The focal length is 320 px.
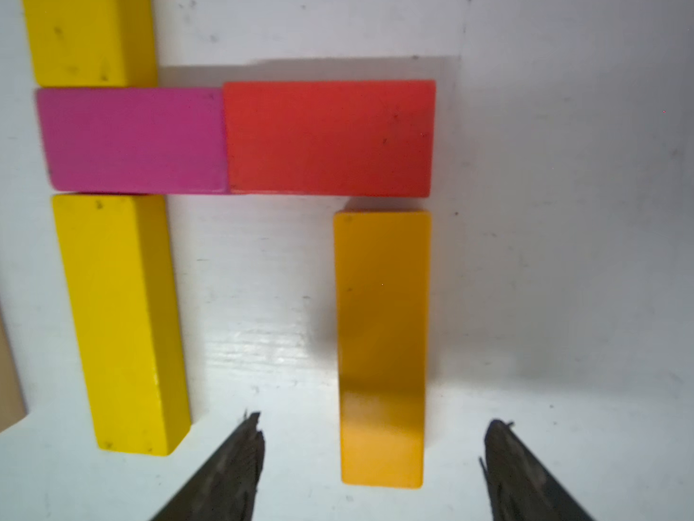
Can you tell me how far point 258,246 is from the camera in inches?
4.57

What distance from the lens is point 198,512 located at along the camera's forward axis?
0.069 meters

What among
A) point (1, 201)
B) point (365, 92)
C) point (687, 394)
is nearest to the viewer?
point (365, 92)

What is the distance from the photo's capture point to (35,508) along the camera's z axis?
0.528 ft

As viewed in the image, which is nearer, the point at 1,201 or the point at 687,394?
the point at 687,394

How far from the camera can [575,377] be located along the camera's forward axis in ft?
0.362

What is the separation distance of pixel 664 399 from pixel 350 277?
0.396 feet

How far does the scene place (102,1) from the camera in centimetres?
9.4

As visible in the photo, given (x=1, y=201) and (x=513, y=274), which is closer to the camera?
(x=513, y=274)

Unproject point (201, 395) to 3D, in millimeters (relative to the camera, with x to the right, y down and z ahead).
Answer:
(-59, 51, 134)

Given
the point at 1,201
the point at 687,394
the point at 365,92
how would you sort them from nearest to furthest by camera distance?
the point at 365,92 < the point at 687,394 < the point at 1,201

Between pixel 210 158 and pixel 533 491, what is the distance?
11.7cm

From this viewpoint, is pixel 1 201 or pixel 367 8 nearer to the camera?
pixel 367 8

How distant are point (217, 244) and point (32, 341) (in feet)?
0.308

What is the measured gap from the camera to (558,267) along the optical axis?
0.103m

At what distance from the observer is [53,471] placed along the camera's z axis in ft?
0.507

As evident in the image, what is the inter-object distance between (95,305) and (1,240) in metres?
0.054

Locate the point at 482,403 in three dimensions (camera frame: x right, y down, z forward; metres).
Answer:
(0.051, 0.050, 0.117)

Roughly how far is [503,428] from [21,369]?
0.191m

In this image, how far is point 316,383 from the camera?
12.5 centimetres

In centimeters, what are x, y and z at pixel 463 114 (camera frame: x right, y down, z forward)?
(3.6, -4.2, 9.7)

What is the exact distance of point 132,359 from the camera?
0.118 meters

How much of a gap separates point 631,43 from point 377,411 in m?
0.129
